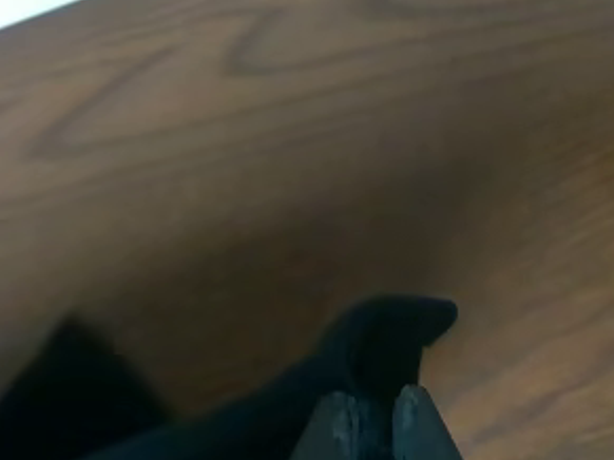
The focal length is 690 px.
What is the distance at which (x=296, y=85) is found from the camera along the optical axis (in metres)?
0.409

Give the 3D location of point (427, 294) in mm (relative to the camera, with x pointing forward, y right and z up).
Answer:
(349, 62, -33)

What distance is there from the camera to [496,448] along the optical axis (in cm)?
31.8

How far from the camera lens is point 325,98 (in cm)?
40.0

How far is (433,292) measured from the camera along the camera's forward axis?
34.9 cm

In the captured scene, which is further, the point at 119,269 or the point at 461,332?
the point at 119,269

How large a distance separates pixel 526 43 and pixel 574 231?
113mm

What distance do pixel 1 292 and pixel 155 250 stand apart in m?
0.102

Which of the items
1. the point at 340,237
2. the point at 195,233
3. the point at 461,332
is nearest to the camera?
the point at 461,332

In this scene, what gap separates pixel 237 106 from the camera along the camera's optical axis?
1.374ft

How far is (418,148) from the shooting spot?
0.373 metres

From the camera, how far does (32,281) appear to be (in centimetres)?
42.7

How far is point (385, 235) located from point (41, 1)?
0.983 ft

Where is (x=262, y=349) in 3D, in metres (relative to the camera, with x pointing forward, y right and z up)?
(0.369, -0.022, -0.062)

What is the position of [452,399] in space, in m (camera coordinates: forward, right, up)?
(0.330, 0.071, -0.082)

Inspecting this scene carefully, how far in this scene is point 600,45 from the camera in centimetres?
35.6

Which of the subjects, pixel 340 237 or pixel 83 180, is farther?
pixel 83 180

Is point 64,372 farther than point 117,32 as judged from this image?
No

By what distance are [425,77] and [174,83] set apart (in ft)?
0.526

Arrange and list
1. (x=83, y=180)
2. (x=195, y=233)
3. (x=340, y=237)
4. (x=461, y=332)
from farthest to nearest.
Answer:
1. (x=83, y=180)
2. (x=195, y=233)
3. (x=340, y=237)
4. (x=461, y=332)

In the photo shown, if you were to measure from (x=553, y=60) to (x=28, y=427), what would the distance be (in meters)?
0.351

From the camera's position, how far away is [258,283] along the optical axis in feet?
1.248

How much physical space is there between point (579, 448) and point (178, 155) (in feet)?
0.897
